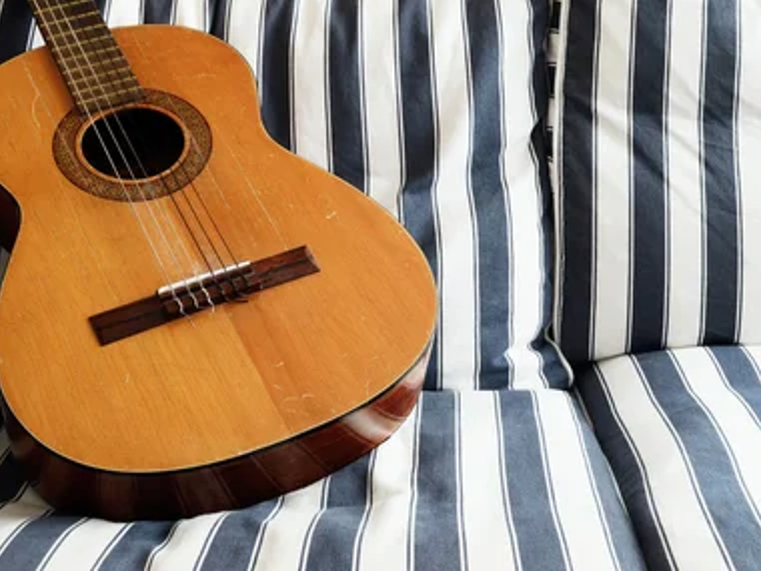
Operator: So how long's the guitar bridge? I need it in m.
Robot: About 0.21 metres.
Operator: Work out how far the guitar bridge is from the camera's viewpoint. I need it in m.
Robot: About 1.57 metres.
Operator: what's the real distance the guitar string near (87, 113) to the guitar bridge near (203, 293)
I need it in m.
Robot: About 0.25 metres.
